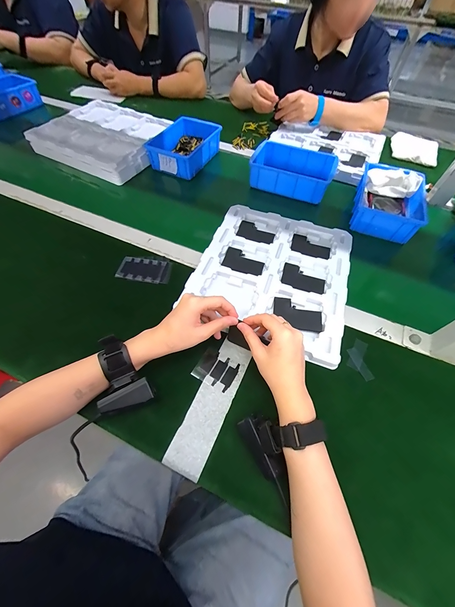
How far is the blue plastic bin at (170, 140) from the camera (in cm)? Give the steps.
Opposite edges: (143, 145), (219, 145)
Actual size ≈ 21.2 cm
Apparent size = 219 − 143 = 76 px
Focal length ≈ 240 px
Distance from the camera = focal length × actual size ÷ apparent size = 240 × 21.2 ÷ 76 = 66.9 cm
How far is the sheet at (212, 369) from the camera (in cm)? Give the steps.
Opposite edges: (199, 359), (233, 381)
Actual size ≈ 6.1 cm
Apparent size = √((233 − 199)² + (381 − 359)²) = 40 px
Distance from the camera = focal length × actual size ÷ apparent size = 240 × 6.1 ÷ 40 = 36.6 cm
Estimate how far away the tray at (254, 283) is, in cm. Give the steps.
Opposite edges: (186, 280), (339, 363)
Actual size ≈ 33.2 cm
Apparent size = √((339 − 186)² + (363 − 280)²) = 174 px
Distance from the camera = focal length × actual size ÷ apparent size = 240 × 33.2 ÷ 174 = 45.8 cm
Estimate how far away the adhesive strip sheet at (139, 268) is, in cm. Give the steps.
Opposite edges: (119, 266), (170, 273)
Actual size ≈ 9.9 cm
Apparent size = √((170 − 119)² + (273 − 266)²) = 51 px
Distance from the camera = focal length × actual size ÷ apparent size = 240 × 9.9 ÷ 51 = 46.6 cm
